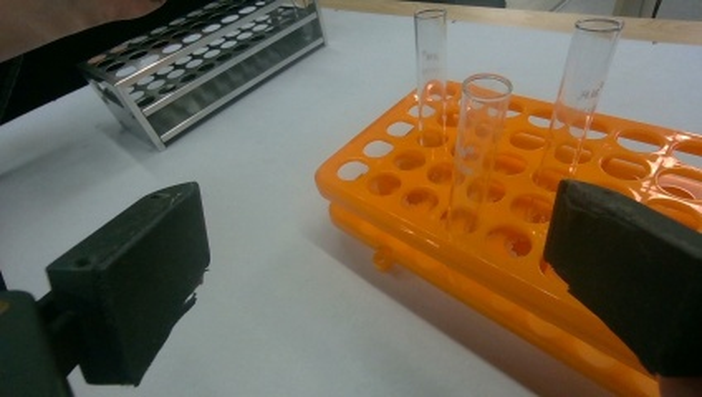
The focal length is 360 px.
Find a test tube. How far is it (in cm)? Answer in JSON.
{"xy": [429, 19], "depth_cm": 16.8}
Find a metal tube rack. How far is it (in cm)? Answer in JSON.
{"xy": [166, 78], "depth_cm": 34.2}
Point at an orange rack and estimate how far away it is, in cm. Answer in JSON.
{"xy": [383, 177], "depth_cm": 19.4}
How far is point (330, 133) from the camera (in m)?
0.318
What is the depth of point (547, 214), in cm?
15.6
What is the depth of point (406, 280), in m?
0.202
